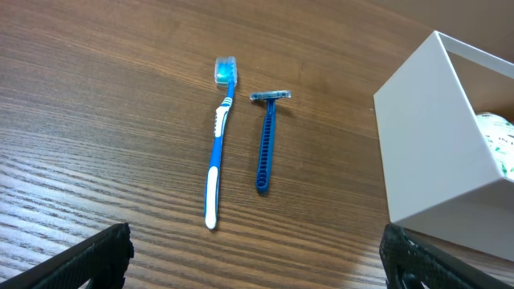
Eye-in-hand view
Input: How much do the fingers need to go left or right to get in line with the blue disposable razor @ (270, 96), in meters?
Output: 0.013 meters to the right.
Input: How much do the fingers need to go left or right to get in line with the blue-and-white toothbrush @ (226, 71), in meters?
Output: 0.034 meters to the left.
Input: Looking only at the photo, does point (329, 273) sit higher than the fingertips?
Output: No.
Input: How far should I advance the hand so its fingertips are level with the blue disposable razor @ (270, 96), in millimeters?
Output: 200 millimeters.
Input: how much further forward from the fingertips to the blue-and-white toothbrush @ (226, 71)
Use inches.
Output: 8.5 inches.
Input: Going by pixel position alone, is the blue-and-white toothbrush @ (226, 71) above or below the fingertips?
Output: Above.
